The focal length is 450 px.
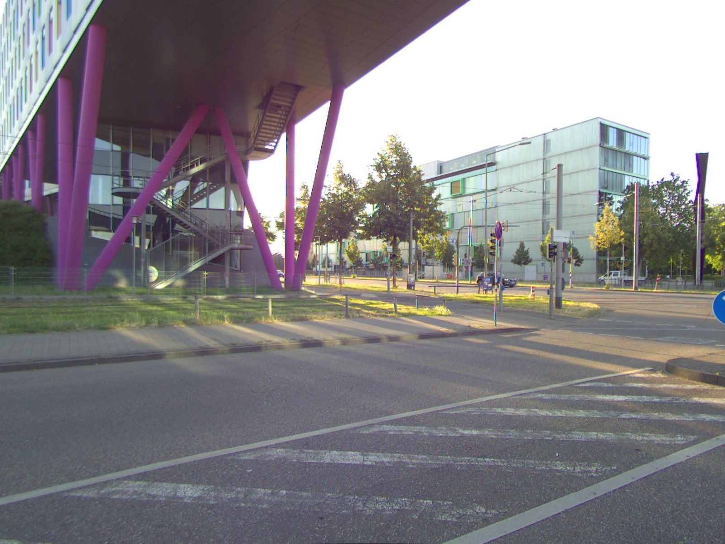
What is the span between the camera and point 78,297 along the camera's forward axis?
20.2m

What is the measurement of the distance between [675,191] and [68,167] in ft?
248

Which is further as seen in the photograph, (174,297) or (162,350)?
(174,297)

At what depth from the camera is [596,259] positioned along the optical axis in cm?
7385

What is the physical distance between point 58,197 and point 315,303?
17311 millimetres

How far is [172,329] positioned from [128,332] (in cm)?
93

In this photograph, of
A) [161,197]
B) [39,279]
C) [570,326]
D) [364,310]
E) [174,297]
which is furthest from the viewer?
[161,197]

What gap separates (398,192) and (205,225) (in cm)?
1582

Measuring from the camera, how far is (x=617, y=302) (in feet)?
73.9

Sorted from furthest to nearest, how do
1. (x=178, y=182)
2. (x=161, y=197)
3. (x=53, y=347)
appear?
(x=178, y=182) → (x=161, y=197) → (x=53, y=347)

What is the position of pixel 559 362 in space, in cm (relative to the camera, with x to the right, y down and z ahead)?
(351, 155, 789)

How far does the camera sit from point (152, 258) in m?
33.7

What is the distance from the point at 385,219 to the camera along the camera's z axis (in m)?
37.6

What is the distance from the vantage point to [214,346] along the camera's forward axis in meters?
9.08

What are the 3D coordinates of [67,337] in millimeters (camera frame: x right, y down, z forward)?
(-6156, 1315, 9390)

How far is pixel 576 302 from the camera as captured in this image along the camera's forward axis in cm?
2157

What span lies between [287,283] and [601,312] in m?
21.1

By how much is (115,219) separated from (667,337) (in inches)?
1376

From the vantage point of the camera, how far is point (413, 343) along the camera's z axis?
404 inches

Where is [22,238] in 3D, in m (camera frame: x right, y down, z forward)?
(-22.54, -2.15, 29.93)

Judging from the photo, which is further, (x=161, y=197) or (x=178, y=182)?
(x=178, y=182)

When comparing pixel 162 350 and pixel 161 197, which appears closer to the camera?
pixel 162 350

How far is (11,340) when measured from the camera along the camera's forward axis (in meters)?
8.82
